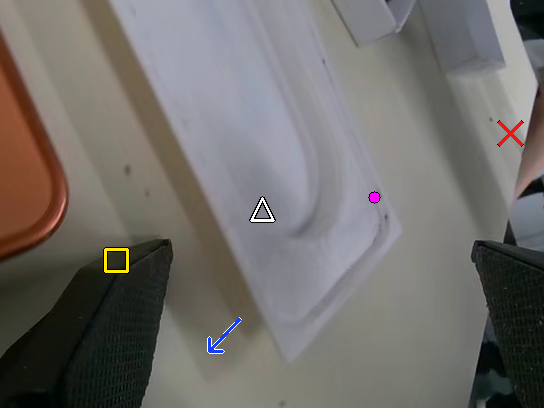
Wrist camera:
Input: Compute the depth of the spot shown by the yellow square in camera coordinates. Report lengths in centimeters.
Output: 8.1
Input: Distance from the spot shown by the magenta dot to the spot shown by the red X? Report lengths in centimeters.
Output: 35.6
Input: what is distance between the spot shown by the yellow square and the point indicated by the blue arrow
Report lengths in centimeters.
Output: 4.0
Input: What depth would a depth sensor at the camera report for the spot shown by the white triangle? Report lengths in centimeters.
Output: 13.2
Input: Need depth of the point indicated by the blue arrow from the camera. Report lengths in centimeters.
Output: 10.9
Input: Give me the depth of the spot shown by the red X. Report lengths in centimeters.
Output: 46.8
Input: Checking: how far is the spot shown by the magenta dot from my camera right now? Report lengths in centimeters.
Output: 19.0
